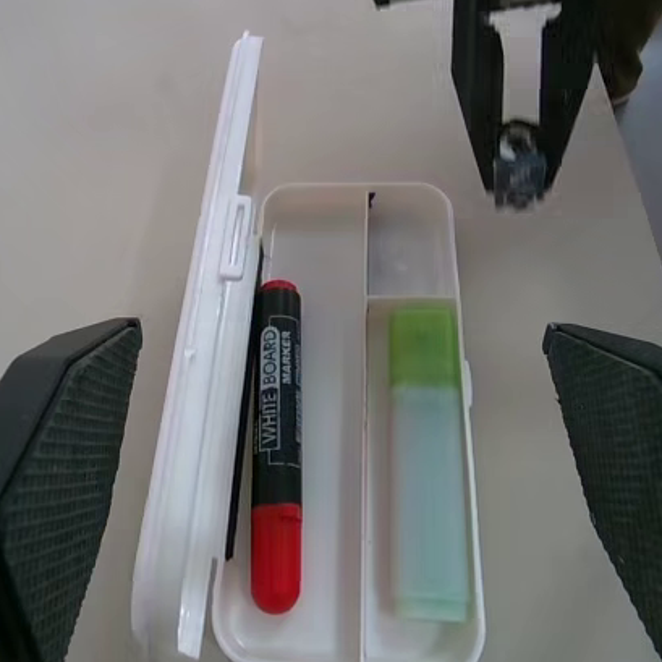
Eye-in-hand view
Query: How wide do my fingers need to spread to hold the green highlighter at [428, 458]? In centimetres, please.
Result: 2.6 centimetres
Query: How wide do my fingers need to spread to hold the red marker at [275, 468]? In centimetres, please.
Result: 1.7 centimetres
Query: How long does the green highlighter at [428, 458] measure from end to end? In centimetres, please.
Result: 11.6 centimetres
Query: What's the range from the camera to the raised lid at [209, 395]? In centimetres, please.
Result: 14.9 centimetres
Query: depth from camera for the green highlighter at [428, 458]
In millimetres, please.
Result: 232 millimetres
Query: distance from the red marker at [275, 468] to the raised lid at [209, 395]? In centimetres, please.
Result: 8.4 centimetres
